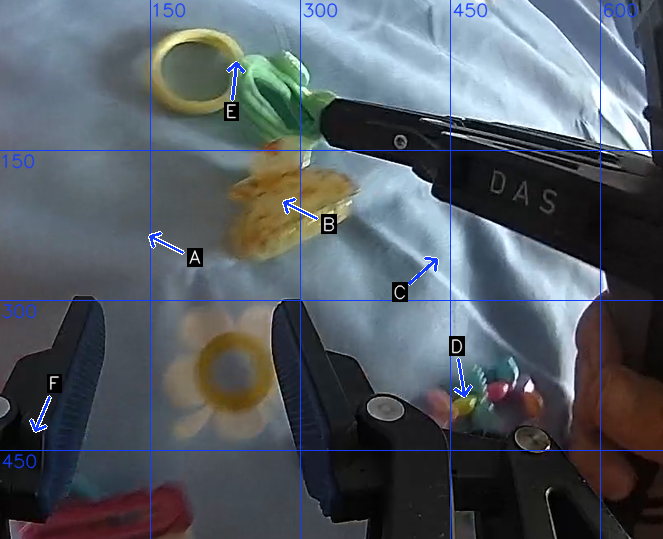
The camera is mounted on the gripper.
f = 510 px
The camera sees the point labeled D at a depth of 18.9 centimetres.
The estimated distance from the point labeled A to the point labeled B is 4.6 centimetres.
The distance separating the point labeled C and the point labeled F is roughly 16.9 centimetres.
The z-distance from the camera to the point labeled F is 6.9 centimetres.
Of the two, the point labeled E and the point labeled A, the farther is the point labeled E.
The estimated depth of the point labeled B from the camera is 16.8 centimetres.
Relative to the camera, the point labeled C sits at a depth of 20.9 centimetres.
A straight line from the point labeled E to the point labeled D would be 15.6 centimetres long.
